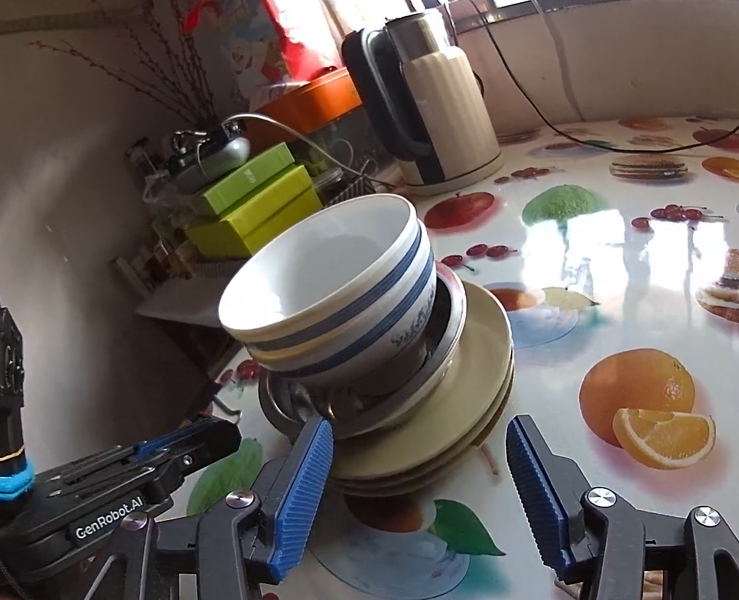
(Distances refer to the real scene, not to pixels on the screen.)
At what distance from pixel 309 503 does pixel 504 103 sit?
0.660 metres

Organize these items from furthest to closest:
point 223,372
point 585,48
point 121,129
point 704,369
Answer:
point 121,129 > point 585,48 > point 223,372 > point 704,369

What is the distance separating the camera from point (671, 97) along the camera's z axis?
0.375 metres

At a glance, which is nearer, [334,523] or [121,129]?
[334,523]

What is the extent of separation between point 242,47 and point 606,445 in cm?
76.7

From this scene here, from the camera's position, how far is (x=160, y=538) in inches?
2.56

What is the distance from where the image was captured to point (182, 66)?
734 mm

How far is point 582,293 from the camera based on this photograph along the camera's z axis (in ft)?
0.742

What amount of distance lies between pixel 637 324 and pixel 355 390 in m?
0.169

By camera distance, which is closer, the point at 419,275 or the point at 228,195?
the point at 419,275

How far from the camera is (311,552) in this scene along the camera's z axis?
173mm

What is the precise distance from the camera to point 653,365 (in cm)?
15.9

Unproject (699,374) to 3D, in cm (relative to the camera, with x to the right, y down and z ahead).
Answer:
(17.0, 3.7, 13.7)

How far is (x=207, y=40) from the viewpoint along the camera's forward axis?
26.25 inches

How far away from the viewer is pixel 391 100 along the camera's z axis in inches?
15.41

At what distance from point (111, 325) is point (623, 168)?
3.835 ft

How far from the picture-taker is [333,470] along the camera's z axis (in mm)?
176

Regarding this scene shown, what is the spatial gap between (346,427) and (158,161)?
1086mm

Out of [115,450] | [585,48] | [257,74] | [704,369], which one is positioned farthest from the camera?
[257,74]

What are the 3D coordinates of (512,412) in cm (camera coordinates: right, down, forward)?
(7.6, 6.1, 18.6)

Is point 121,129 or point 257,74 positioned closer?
point 257,74

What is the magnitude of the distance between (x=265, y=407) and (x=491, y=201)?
1.052 feet

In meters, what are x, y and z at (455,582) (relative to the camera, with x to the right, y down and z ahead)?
(0.034, 0.125, 0.129)
